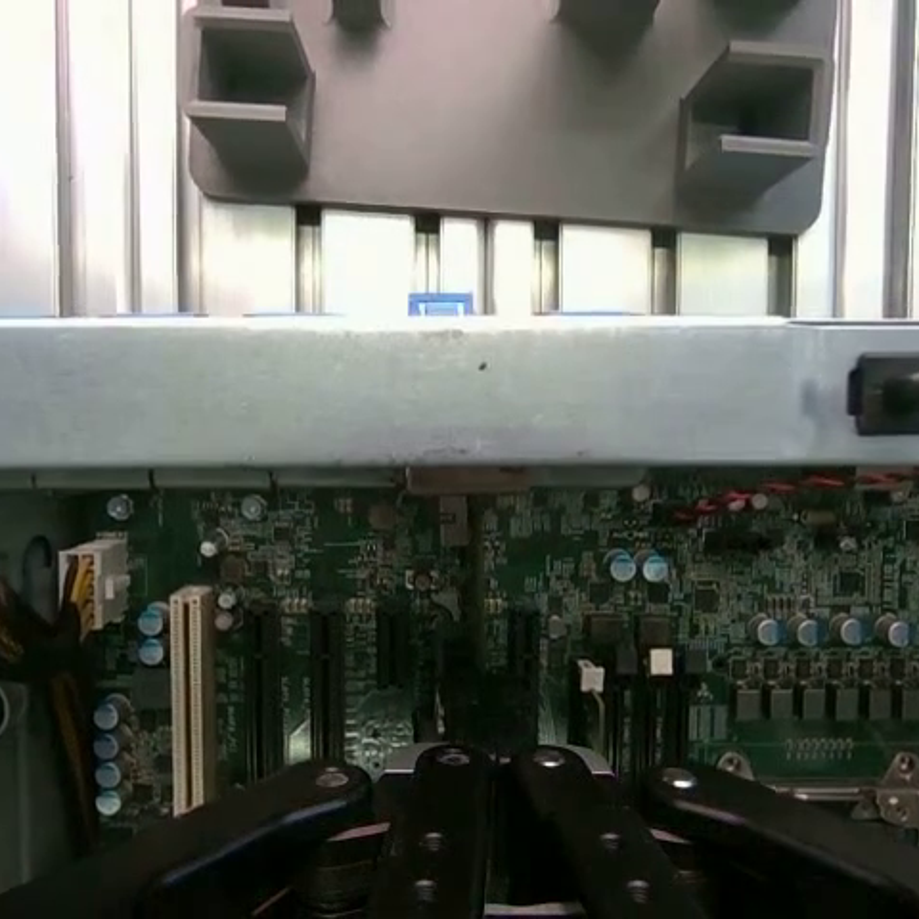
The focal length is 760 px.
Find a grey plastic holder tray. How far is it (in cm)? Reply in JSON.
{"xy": [627, 113], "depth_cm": 24.7}
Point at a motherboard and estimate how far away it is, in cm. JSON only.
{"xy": [772, 627], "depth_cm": 22.9}
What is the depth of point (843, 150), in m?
0.25
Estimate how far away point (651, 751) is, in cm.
23.5
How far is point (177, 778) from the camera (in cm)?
22.9
